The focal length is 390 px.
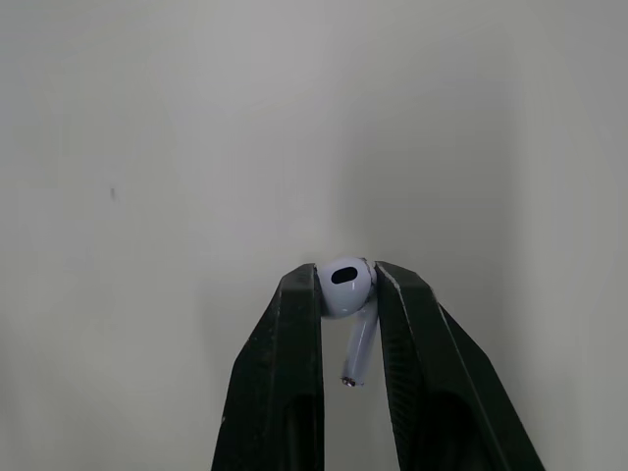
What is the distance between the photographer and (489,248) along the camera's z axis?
0.10 meters

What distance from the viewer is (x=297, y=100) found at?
100mm

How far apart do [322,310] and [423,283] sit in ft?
0.09

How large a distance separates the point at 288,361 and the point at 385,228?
49mm

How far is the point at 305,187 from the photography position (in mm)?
103

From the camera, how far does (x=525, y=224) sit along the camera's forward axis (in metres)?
0.10

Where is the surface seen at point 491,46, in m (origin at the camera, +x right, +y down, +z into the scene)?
(0.044, -0.048, 0.096)

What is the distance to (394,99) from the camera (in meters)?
0.10

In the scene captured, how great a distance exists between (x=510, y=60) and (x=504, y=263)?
5.3 cm

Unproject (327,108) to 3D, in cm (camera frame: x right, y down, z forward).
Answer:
(0.3, -3.4, 10.0)

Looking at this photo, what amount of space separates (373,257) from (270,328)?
0.04 metres

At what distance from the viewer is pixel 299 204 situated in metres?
0.10

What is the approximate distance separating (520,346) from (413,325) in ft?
0.18

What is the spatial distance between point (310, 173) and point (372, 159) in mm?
17

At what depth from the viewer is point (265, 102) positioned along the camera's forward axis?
0.10m

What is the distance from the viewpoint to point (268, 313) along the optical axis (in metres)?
0.08

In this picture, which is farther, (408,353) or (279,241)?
(279,241)

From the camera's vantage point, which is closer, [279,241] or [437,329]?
[437,329]

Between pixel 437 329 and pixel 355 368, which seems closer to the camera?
pixel 437 329

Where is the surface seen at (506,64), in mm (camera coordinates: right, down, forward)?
(48, -44, 96)

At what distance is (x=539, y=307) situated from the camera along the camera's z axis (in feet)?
0.35
